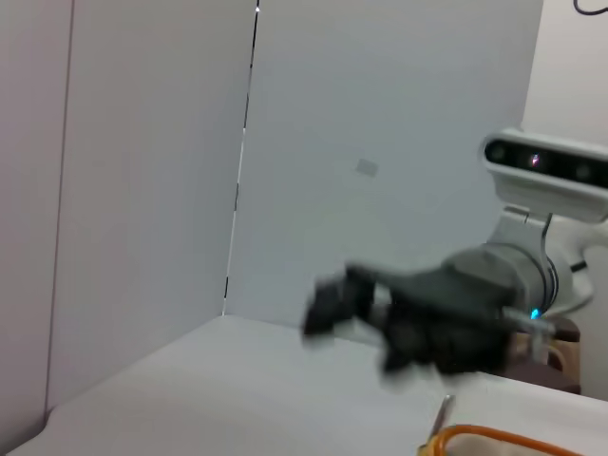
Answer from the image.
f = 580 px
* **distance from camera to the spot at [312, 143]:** 888 millimeters
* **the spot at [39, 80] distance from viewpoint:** 491 millimeters
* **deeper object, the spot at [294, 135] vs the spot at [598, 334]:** The spot at [598, 334]
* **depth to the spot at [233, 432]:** 570 millimeters
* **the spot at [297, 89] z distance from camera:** 888 millimeters
